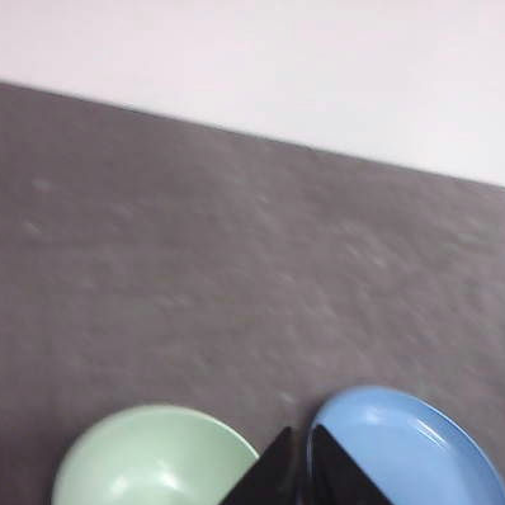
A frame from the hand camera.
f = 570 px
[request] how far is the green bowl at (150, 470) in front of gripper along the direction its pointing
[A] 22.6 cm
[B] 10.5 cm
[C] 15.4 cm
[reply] A
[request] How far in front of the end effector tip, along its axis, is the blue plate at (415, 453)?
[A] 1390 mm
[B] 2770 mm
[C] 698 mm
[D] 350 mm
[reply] D
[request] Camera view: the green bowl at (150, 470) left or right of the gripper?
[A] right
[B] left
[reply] B
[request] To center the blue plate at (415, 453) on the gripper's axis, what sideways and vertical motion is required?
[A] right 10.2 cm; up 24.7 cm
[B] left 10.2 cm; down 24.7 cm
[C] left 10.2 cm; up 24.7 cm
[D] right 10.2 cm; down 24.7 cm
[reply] D
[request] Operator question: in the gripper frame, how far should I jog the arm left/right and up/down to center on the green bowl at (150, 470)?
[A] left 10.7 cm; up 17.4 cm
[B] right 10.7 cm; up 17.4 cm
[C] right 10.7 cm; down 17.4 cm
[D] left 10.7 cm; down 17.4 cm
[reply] D
